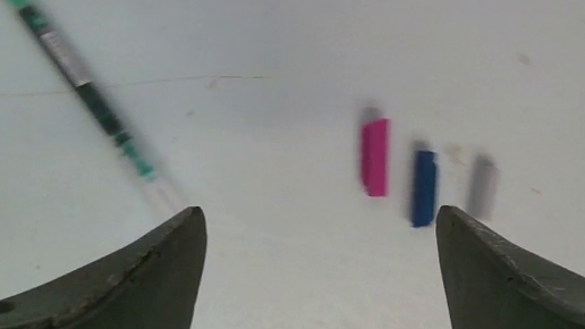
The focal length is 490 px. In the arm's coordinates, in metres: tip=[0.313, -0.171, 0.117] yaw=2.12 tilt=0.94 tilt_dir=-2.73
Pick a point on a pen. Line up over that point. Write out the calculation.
Pen: at (163, 196)
Spot straight below the gripper: (286, 204)
Gap right in the picture ≈ -0.062 m
Gap up in the picture ≈ 0.005 m
Picture right, in the arm's axes = (cos(yaw), sin(yaw)) = (cos(2.12), sin(2.12)) = (-0.522, 0.853)
Picture up, in the arm's axes = (-sin(yaw), cos(yaw)) = (-0.853, -0.522)
Move = gap right × picture right + gap up × picture up = -0.062 × (-0.522, 0.853) + 0.005 × (-0.853, -0.522) = (0.028, -0.055) m
Target = tip + move = (0.313, -0.171) + (0.028, -0.055) = (0.341, -0.226) m
Length of the move = √(0.028² + (-0.055)²) = 0.062 m
Lined up to begin with (within 0.02 m)? 0.062 ≥ 0.02, so no
